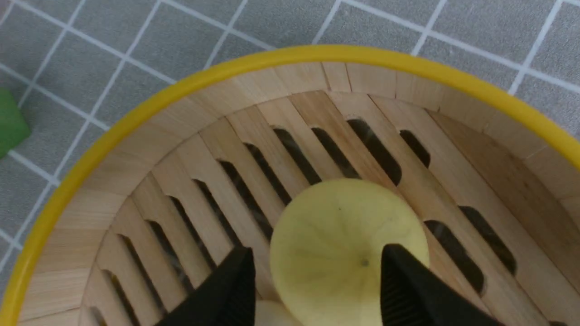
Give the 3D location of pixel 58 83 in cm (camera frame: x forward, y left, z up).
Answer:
(25.4, 14.8, 5.3)

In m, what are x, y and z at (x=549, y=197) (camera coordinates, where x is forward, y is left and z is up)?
(0.155, -0.094, -0.010)

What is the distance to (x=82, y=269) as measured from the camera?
18.2 centimetres

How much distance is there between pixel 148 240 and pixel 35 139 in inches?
4.80

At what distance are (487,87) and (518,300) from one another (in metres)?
0.079

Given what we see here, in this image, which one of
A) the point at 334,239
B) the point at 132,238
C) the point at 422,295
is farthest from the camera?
the point at 132,238

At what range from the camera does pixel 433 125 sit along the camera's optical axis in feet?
0.571

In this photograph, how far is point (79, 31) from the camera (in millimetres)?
260

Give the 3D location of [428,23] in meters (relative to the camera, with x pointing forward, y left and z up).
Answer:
(0.208, -0.065, 0.074)

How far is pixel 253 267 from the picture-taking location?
4.54 inches

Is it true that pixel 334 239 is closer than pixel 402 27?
Yes

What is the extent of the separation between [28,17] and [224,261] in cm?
26.5

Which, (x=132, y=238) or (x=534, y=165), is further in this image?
(x=132, y=238)

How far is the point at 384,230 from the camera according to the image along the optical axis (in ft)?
0.436

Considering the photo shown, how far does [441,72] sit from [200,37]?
0.498 feet

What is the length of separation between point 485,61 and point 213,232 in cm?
15.2

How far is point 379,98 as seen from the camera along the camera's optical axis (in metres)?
0.181

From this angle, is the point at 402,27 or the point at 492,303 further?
the point at 402,27

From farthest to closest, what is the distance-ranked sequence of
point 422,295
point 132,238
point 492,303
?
1. point 132,238
2. point 492,303
3. point 422,295

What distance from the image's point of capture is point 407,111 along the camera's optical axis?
0.584 feet

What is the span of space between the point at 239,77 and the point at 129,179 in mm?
72

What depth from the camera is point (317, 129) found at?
0.618 ft

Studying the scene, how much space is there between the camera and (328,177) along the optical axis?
182 mm
